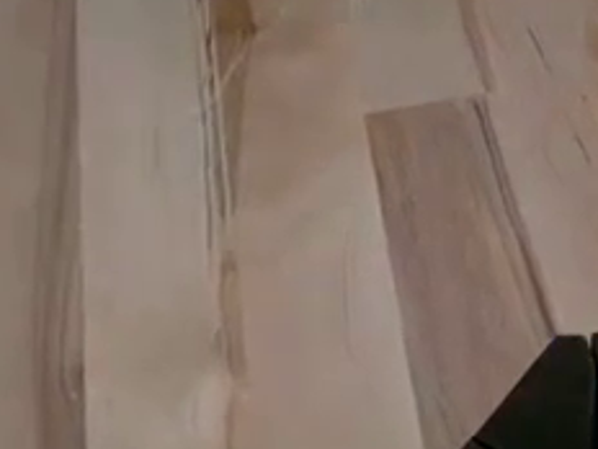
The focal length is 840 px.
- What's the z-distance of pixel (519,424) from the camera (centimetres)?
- Estimated at 7.5 cm.
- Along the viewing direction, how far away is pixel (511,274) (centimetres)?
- 24.2 cm.
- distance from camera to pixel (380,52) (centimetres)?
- That's 28.2 cm.
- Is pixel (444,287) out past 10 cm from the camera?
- yes
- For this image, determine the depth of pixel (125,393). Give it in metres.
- Looks like 0.251 m.
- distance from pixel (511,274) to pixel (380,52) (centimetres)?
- They're about 9.0 cm apart.
